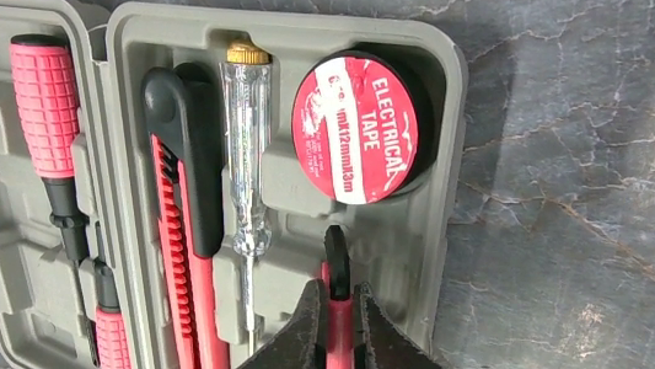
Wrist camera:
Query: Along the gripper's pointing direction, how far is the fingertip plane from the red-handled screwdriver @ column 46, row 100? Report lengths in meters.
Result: About 0.077 meters
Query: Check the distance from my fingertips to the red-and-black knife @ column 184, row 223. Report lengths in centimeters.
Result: About 6.9 centimeters
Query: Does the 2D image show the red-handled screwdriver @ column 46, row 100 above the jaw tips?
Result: Yes
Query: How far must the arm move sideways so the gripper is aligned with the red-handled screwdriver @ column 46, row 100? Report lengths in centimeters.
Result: 11.3 centimeters to the left
